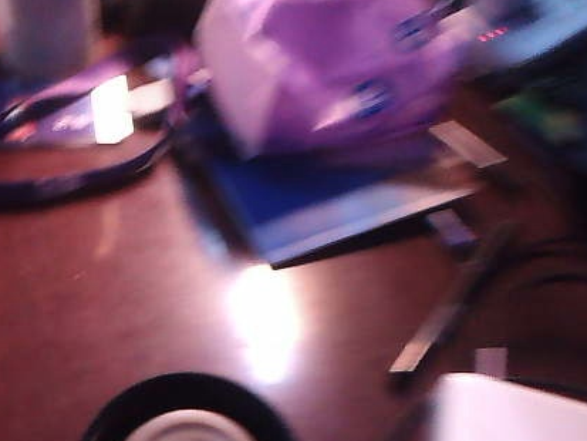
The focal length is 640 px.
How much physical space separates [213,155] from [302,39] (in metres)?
0.087

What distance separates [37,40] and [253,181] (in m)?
0.170

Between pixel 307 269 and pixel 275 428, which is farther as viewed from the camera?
pixel 307 269

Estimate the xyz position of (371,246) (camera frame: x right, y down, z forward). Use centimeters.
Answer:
(4.5, 1.5, 37.9)

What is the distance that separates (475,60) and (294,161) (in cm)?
19.0

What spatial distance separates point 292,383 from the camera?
1.011ft

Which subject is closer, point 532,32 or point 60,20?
point 60,20

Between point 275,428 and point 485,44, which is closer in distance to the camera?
point 275,428

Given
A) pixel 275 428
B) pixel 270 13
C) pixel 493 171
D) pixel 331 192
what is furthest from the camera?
pixel 493 171

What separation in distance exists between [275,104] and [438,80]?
103 millimetres

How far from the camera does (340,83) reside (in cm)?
37.7

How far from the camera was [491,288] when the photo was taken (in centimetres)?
37.0

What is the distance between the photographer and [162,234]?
1.180 feet

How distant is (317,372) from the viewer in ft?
1.033

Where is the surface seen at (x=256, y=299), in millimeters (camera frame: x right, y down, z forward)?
(-19, 42, 339)

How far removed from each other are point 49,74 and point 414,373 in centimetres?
30.4

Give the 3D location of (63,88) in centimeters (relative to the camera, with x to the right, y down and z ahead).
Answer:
(-15.0, -8.6, 41.9)

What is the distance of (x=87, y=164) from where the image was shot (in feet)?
1.279

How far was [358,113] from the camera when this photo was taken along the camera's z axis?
37.8cm

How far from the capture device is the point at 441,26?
0.401 m

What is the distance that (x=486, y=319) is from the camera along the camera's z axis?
0.354m

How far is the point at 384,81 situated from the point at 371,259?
0.336ft

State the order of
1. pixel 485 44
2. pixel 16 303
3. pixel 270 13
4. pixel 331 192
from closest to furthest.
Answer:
pixel 16 303
pixel 270 13
pixel 331 192
pixel 485 44
